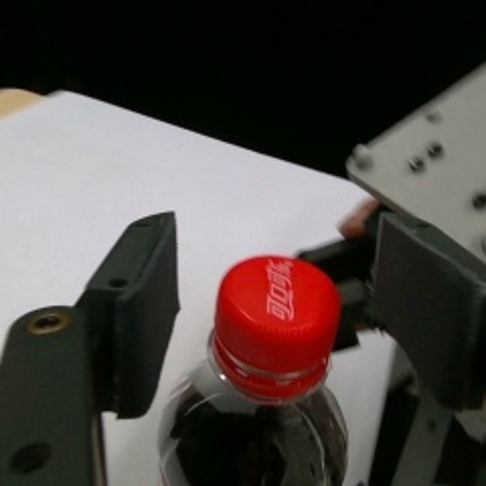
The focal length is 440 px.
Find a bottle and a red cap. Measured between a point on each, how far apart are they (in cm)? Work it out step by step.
Bottle: pixel (254, 430), depth ~ 11.6 cm
Red cap: pixel (280, 302), depth ~ 10.2 cm
Offset in the image plane ~ 3.6 cm
Depth offset = 11.6 - 10.2 = 1.4 cm
Straight-line distance = sqrt(offset in the image plane**2 + depth offset**2) = sqrt(3.6**2 + 1.4**2) = 3.9 cm
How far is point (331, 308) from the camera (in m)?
0.104
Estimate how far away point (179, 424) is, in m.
0.125
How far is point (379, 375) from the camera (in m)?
0.336
